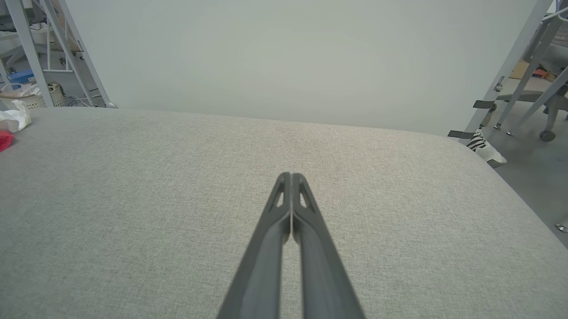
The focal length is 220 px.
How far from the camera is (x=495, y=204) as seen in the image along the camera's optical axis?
0.974ft

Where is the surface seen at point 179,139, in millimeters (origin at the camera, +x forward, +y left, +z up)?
(378, 181, 36)

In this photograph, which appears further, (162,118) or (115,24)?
(115,24)

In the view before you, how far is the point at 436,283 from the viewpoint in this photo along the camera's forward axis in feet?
0.676

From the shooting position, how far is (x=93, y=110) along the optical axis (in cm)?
49.3

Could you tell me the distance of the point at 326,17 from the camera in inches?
19.46

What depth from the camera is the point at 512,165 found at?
101.1 centimetres

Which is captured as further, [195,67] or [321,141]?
[195,67]

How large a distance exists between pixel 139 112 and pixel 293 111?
0.400 m

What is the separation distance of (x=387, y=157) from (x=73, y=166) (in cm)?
49.4

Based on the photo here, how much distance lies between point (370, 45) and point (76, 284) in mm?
643

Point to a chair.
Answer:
[553,112]

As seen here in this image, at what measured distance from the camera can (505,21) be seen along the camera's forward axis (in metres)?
0.426

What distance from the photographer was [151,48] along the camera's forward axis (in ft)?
2.061

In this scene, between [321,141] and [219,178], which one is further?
[321,141]

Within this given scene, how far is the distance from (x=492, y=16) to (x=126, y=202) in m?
0.742

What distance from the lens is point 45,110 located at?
495mm

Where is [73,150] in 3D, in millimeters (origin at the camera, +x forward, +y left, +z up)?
(344, 343, 15)
